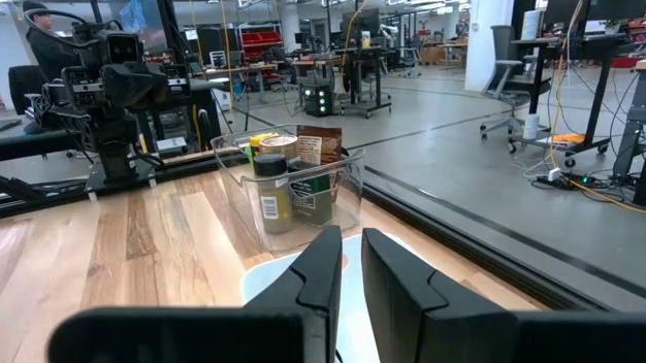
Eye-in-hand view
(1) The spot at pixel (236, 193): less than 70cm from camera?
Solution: Yes.
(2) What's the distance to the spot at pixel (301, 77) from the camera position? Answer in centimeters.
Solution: 561.8cm.
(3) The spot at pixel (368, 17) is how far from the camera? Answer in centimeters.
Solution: 504.2cm.
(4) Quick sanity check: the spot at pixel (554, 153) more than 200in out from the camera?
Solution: No.
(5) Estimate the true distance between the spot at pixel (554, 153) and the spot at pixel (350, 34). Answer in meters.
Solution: 3.239m.
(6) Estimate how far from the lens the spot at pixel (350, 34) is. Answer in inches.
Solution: 198.0in.
